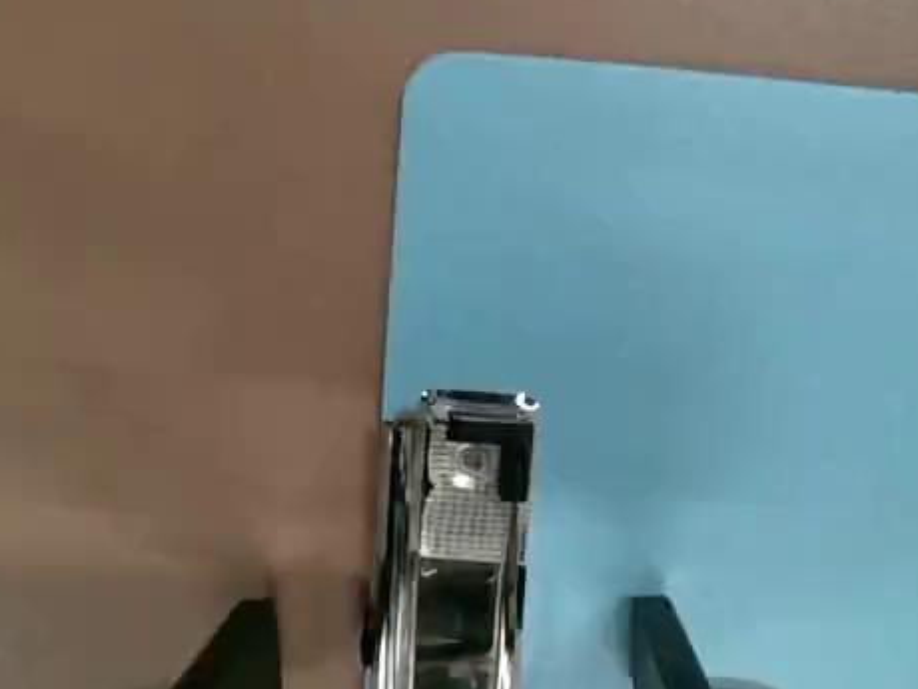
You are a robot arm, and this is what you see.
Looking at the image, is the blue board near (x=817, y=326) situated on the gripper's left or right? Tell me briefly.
Relative to my fingers, the blue board near (x=817, y=326) is on my right.

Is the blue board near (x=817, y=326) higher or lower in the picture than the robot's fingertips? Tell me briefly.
The blue board near (x=817, y=326) is higher in the picture.

